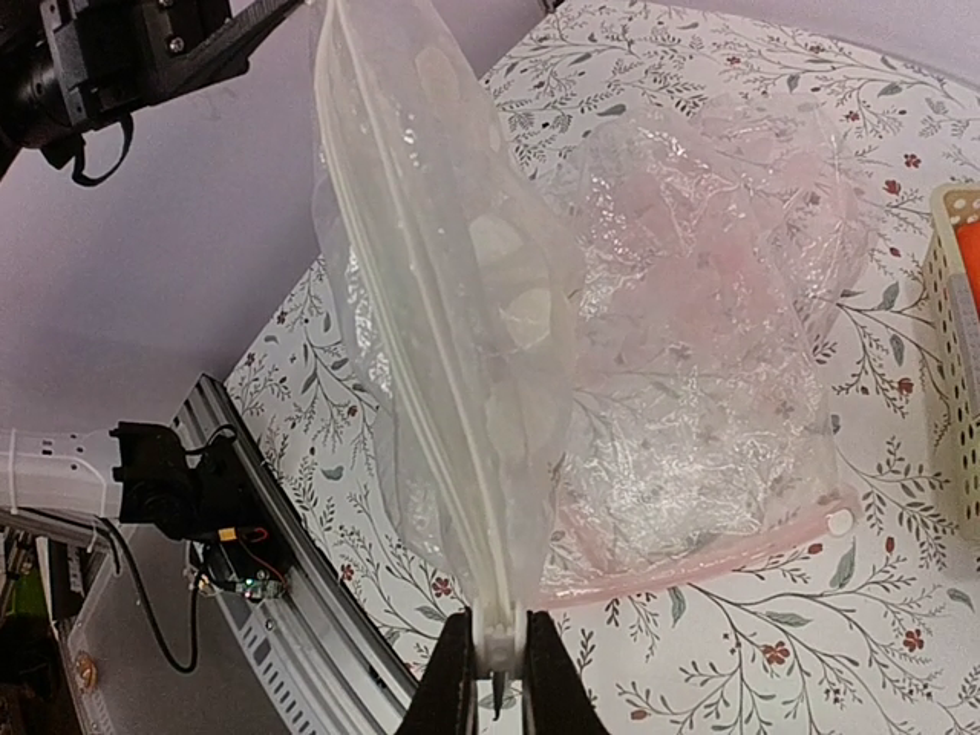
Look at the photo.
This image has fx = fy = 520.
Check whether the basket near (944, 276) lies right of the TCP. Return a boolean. True
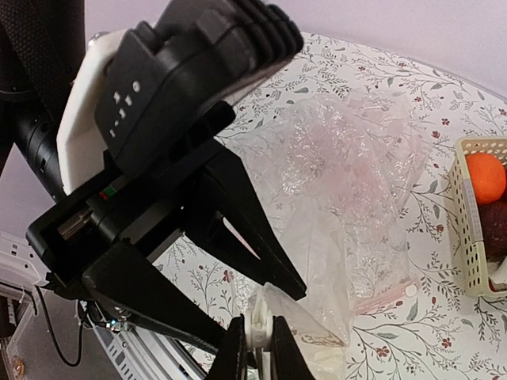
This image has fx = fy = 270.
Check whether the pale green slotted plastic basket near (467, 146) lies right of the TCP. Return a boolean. True
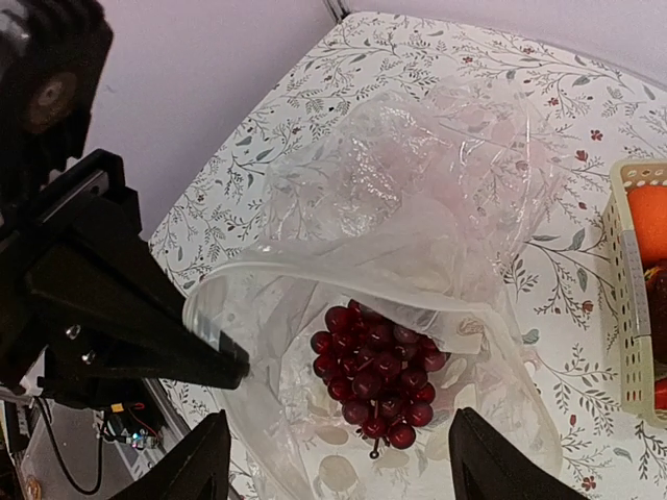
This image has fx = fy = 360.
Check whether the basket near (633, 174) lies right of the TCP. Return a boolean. True
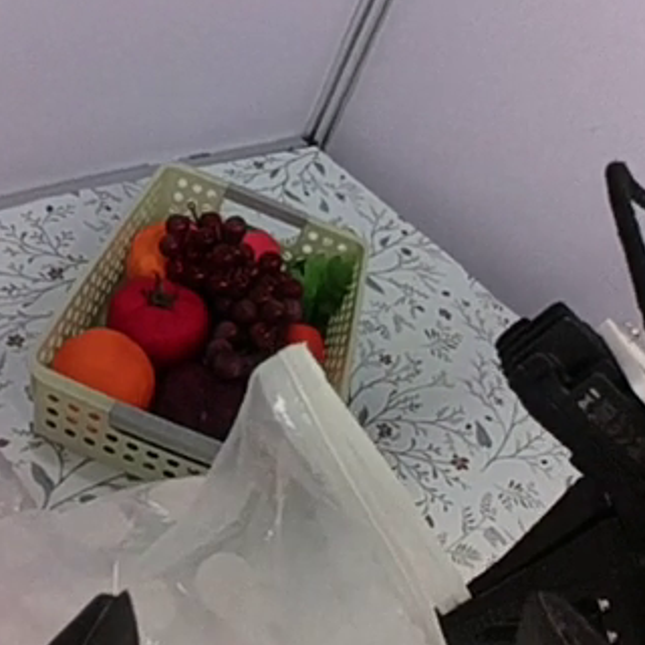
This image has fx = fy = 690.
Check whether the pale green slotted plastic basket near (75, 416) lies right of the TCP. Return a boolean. False
